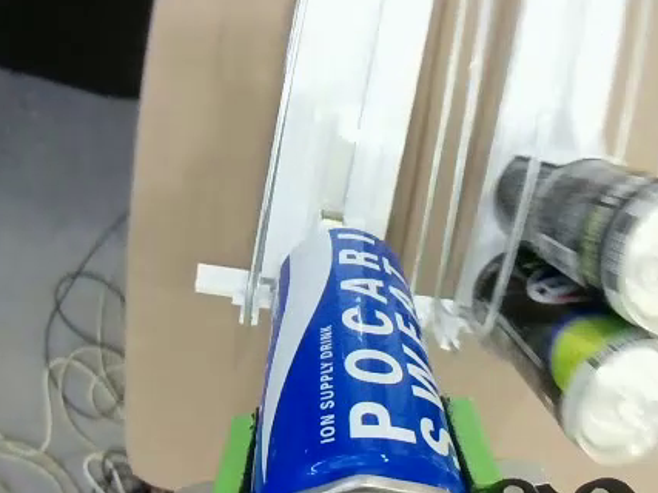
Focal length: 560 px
**Question:** Pick the nearer of the surface at (x=278, y=23) and the surface at (x=207, y=316).
**Answer:** The surface at (x=278, y=23)

**Question:** Seen from the camera, which is farther off, the surface at (x=409, y=159) or the surface at (x=42, y=393)?
**Answer:** The surface at (x=42, y=393)

**Question:** What's the camera depth reading for the surface at (x=216, y=182)?
**Answer:** Around 30.9 cm

**Question:** Determine whether the surface at (x=259, y=140) is located at a distance greater than 60 cm from the camera.
**Answer:** No

